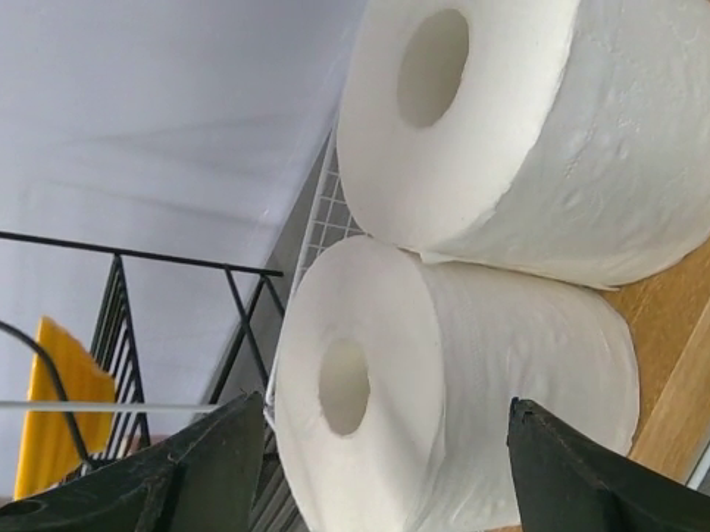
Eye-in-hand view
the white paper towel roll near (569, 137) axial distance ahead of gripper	5.4 centimetres
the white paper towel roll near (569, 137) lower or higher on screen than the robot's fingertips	Higher
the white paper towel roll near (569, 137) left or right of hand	Right
